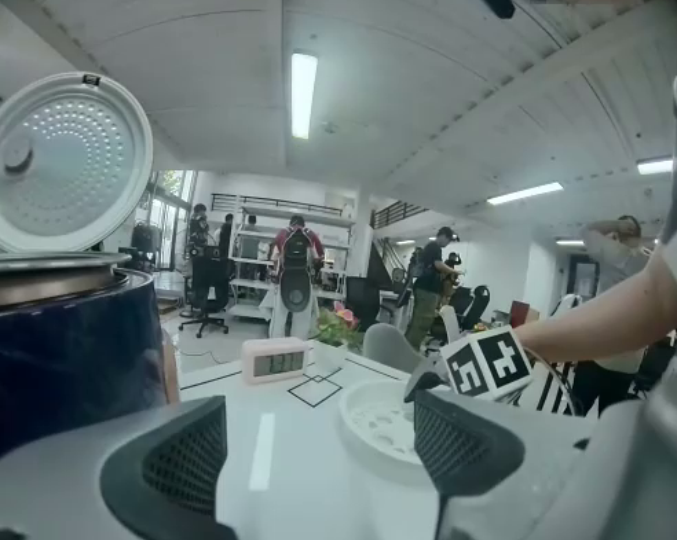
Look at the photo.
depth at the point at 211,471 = 5 cm
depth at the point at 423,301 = 259 cm
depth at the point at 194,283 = 213 cm
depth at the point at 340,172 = 378 cm
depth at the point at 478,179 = 311 cm
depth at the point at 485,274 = 477 cm
